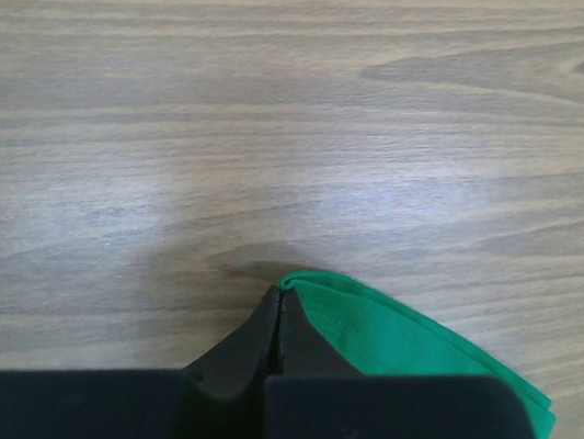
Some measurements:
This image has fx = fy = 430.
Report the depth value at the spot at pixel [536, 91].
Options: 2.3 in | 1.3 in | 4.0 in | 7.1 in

7.1 in

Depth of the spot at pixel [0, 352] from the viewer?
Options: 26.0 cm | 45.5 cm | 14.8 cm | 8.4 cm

14.8 cm

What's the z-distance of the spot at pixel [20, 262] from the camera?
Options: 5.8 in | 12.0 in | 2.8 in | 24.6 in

5.8 in

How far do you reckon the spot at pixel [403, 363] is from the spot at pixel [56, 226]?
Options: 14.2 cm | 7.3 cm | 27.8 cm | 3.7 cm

14.2 cm

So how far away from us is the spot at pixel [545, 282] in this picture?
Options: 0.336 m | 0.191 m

0.191 m

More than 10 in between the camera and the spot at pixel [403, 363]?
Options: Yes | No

No

